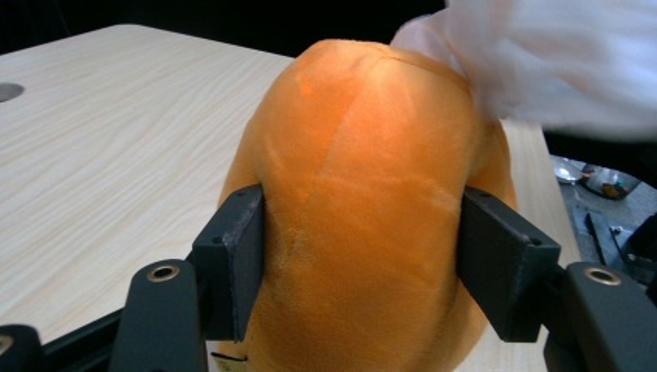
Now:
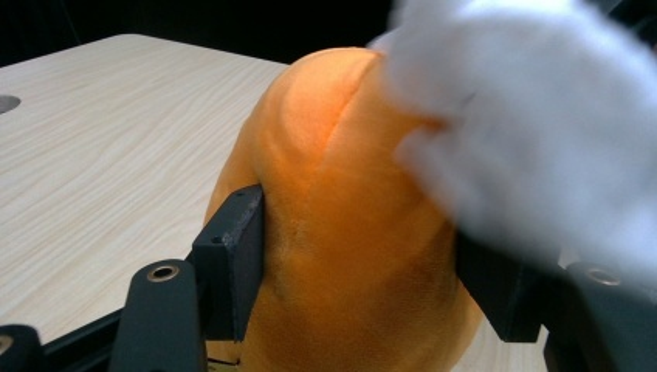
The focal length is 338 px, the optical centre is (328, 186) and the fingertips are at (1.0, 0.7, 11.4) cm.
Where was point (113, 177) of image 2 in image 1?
[125, 164]
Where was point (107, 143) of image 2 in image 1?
[116, 131]
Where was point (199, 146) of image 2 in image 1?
[208, 134]
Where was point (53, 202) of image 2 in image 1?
[65, 189]
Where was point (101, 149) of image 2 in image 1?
[110, 137]
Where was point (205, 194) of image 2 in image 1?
[216, 181]
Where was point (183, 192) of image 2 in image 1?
[196, 179]
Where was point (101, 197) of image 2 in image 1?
[113, 184]
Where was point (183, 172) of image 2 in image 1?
[194, 160]
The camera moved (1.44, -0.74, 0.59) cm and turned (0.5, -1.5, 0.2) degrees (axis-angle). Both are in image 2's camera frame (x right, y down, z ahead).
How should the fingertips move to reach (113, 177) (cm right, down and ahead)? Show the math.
Match in image 1: (125, 164)
Lens distortion: small
Corrected for the turn = (125, 164) rotated by (-0.5, 1.5, -0.2) degrees = (137, 168)
Parallax in x = 137 - 113 = 24 px
Pixels from centre = 137 - 328 = -191 px
Depth = (focal length * move right - pixels from centre * move ahead) / parallax = (338 * 1.44 - (-191) * 0.59) / 24 = (486.72 - (-112.69)) / 24 = 599.41 / 24 = 25.0 cm
Right of the camera = (x - centre x) * depth / focal length = (113 - 328) * 25.0 / 338 = -15.9 cm
Down from the camera = (y - centre y) * depth / focal length = (177 - 186) * 25.0 / 338 = -0.7 cm
From the fingertips = (right, down, depth) - fingertips = (-15.9, -0.7, 25.0) - (1.0, 0.7, 11.4) = (-16.9, -1.4, 13.6) cm
Between the fingers? no
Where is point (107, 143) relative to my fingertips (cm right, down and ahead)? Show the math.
Match in image 1: (116, 131)
Lens distortion: small
Corrected for the turn = (116, 131) rotated by (-0.5, 1.5, -0.2) degrees = (128, 136)
Parallax in x = 128 - 107 = 21 px
Pixels from centre = 128 - 328 = -200 px
Depth = (focal length * move right - pixels from centre * move ahead) / parallax = (338 * 1.44 - (-200) * 0.59) / 21 = (486.72 - (-118)) / 21 = 604.72 / 21 = 28.8 cm
Right of the camera ≈ -19.0 cm
Down from the camera ≈ -3.7 cm
From the fingertips = (right, down, depth) - fingertips = (-19.0, -3.7, 28.8) - (1.0, 0.7, 11.4) = (-20.0, -4.4, 17.4) cm
Between the fingers? no
